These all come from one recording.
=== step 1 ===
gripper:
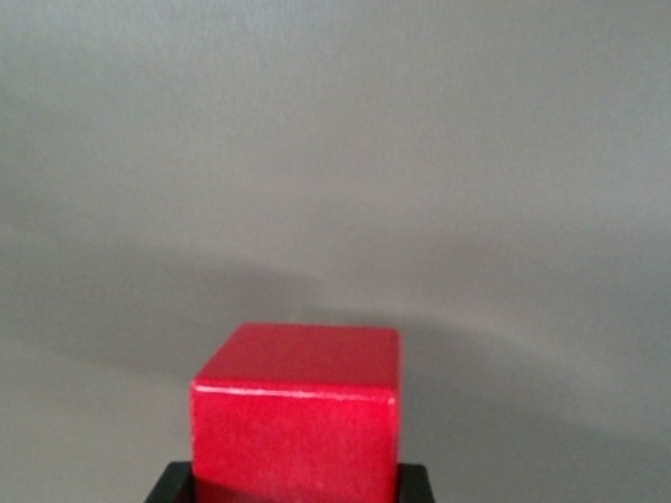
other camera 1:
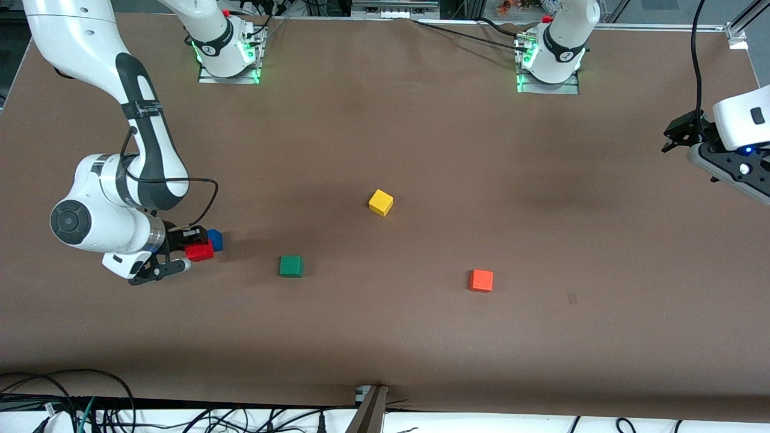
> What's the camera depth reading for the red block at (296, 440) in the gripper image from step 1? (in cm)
14.4
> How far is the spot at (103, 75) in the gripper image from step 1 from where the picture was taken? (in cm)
23.8
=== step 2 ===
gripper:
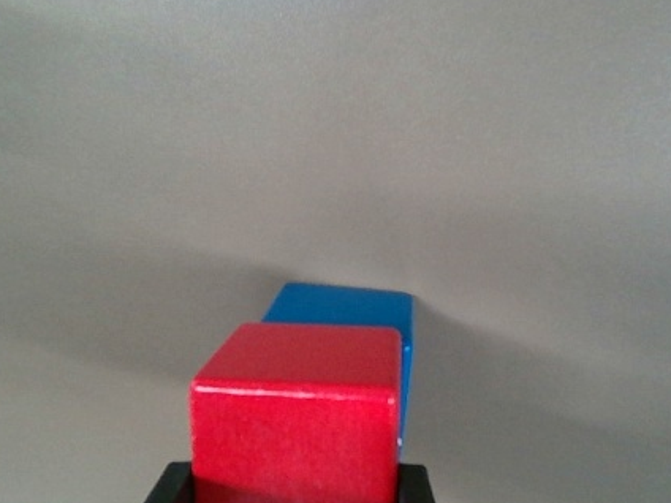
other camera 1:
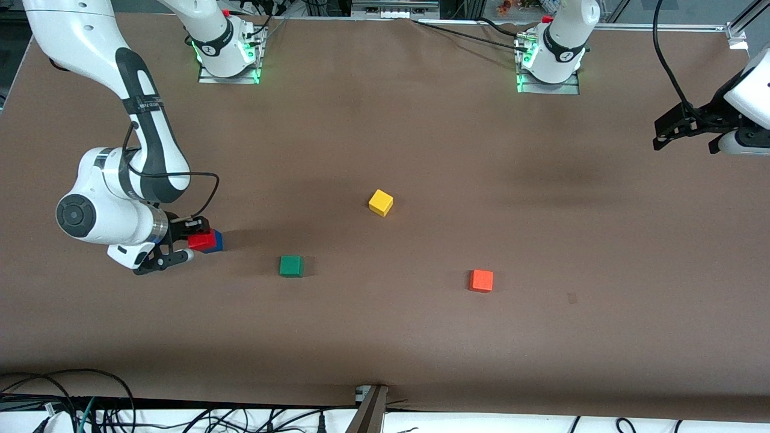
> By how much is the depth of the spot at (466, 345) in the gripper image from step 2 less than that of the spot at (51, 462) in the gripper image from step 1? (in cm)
4.1
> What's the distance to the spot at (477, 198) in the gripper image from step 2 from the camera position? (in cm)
22.2
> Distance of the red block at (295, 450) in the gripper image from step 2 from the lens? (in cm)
14.4
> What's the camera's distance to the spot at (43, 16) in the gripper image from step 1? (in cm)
23.6
